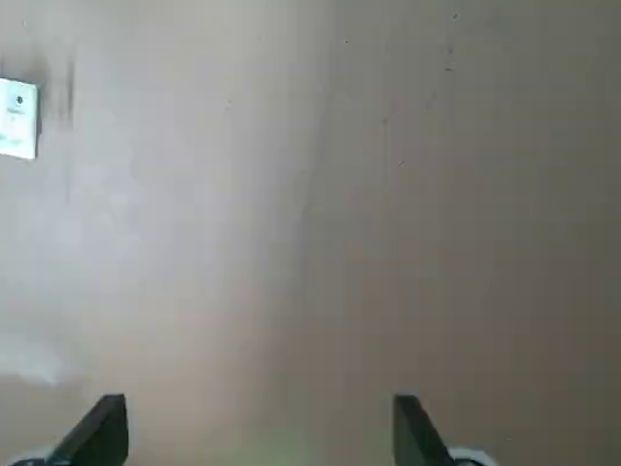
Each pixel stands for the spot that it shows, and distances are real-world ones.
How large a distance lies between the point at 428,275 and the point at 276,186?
0.226 meters

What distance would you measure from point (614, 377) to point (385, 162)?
402mm

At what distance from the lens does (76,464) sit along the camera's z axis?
0.339ft

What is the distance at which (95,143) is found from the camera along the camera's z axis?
23.37 inches

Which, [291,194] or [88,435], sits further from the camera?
[291,194]

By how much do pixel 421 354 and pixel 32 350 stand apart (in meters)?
0.587

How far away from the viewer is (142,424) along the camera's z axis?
0.684 metres

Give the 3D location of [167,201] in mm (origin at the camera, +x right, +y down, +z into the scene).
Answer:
(-193, -42, 601)

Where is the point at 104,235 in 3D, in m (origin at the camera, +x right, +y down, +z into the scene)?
(-0.290, 0.003, 0.621)

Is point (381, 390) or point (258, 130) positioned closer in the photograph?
point (258, 130)

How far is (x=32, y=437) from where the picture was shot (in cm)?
71.4

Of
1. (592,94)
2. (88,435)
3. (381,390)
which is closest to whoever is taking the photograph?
(88,435)

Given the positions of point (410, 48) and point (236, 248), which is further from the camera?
point (236, 248)

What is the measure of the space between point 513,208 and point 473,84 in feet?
0.506

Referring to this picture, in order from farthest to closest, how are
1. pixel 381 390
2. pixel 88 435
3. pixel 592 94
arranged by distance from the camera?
1. pixel 381 390
2. pixel 592 94
3. pixel 88 435

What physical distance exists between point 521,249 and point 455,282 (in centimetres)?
8.7

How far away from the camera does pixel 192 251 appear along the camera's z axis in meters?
0.613

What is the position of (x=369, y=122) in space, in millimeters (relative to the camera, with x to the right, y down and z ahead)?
(71, -134, 552)

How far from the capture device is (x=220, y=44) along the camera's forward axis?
0.551m

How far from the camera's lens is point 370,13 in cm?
52.6

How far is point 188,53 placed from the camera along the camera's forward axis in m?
0.557

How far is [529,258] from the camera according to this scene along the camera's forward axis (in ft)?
1.859

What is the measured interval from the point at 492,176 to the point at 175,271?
428 millimetres
